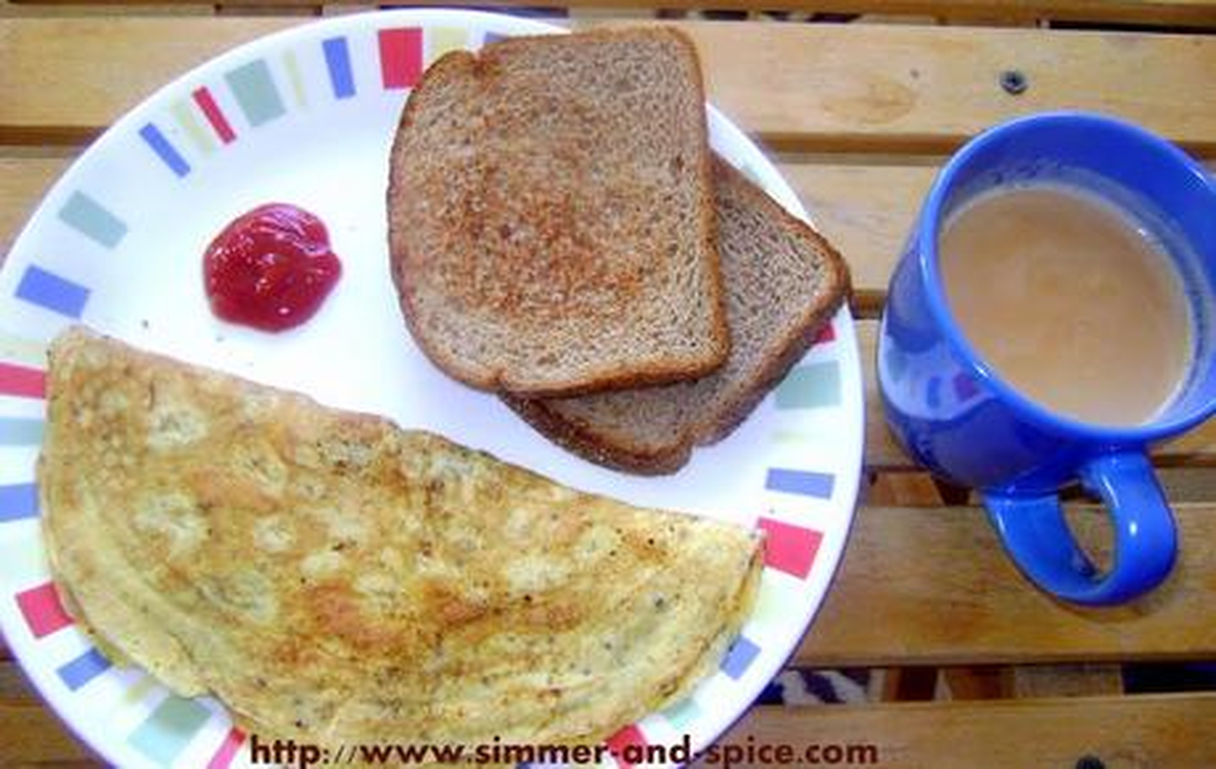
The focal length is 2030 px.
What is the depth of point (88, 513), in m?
0.586
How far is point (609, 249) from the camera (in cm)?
61.7
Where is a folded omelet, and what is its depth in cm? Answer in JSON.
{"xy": [363, 566], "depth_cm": 58.2}
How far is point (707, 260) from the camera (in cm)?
60.8
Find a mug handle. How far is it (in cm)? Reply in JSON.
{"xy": [1066, 556], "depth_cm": 58.6}
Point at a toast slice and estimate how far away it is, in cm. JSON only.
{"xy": [559, 215], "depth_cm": 61.7}
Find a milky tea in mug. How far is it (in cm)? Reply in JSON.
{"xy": [1069, 302], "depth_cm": 59.2}
